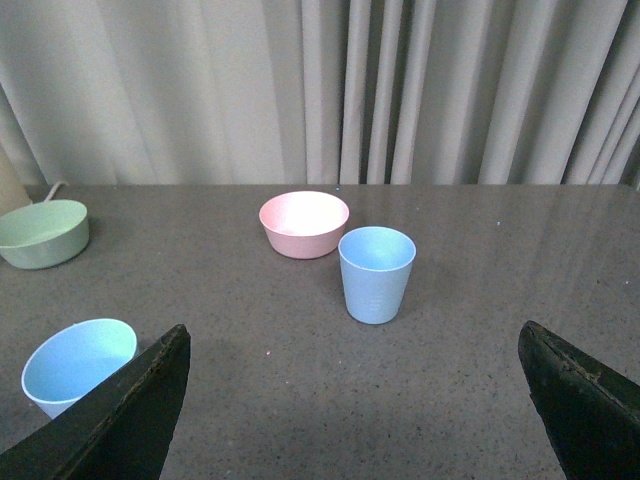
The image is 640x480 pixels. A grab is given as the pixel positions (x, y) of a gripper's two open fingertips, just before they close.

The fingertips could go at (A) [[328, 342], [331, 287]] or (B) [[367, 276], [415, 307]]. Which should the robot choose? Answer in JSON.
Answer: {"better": "B", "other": "finger_hits_object"}

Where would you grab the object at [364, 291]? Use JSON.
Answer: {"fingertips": [[330, 285], [419, 293]]}

